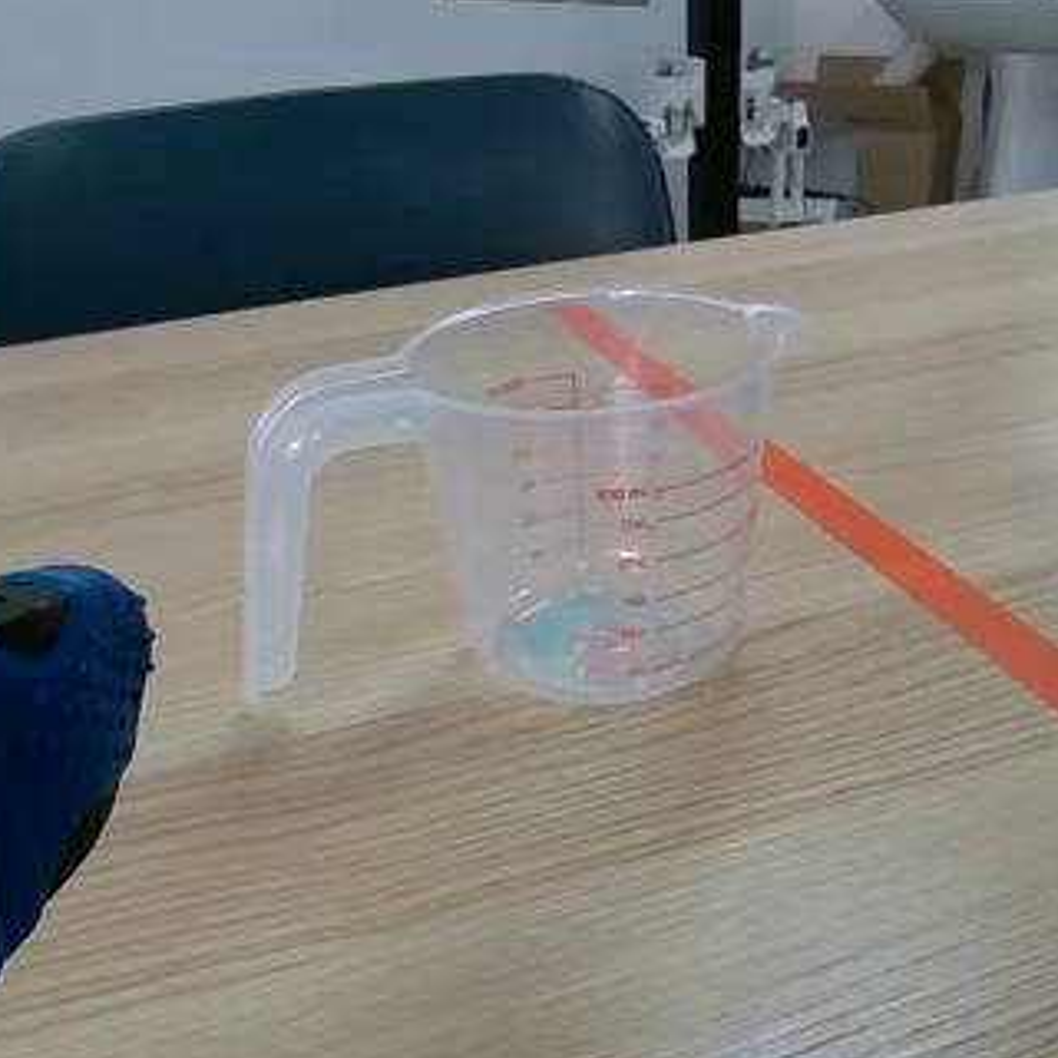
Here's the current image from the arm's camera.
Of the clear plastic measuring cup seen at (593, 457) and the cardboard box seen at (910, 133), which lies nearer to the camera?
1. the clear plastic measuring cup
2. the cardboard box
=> 1
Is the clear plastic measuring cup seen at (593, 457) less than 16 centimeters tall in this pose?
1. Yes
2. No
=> 1
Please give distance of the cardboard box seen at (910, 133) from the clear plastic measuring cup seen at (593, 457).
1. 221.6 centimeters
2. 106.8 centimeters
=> 1
